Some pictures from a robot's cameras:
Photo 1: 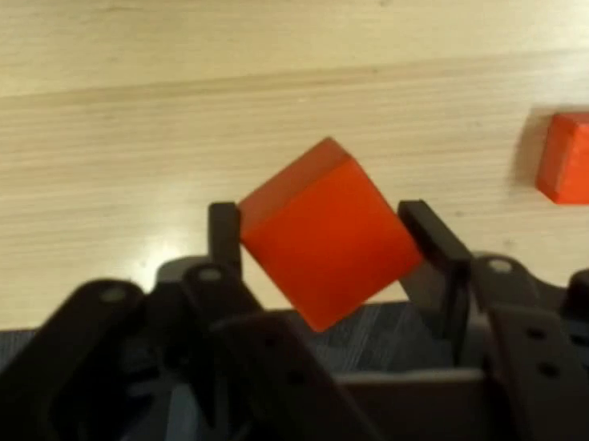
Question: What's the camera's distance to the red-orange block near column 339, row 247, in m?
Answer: 0.148 meters.

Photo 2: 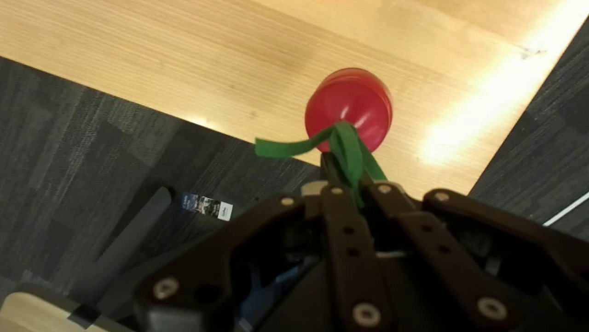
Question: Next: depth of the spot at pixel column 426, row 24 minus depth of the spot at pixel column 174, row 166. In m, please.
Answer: -1.050 meters.

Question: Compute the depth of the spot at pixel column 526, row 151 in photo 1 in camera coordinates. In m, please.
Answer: 0.293 meters.

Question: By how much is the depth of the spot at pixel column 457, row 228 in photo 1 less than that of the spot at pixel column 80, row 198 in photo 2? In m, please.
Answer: 1.162 meters.

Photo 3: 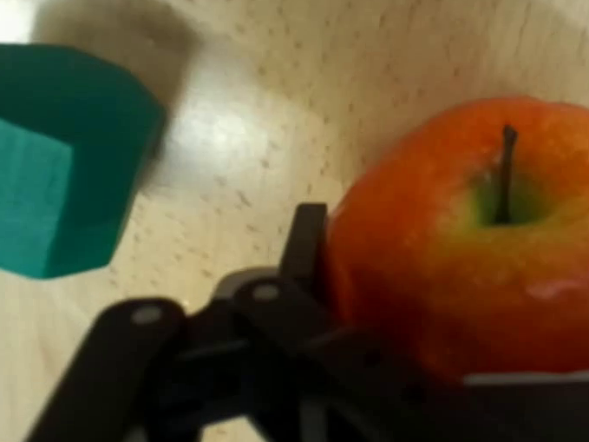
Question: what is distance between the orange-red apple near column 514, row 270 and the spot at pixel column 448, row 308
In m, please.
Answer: 0.014 meters.

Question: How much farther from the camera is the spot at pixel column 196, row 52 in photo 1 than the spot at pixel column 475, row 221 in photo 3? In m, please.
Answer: 0.148 meters.

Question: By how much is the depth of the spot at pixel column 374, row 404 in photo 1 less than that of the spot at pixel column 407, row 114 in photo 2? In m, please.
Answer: 0.239 meters.

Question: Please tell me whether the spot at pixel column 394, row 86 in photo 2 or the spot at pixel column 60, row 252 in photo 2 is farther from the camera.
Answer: The spot at pixel column 60, row 252 in photo 2.

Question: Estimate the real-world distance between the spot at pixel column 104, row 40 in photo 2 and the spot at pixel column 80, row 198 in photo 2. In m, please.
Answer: 1.374 meters.

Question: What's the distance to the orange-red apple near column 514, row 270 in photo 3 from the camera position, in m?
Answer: 0.108 meters.

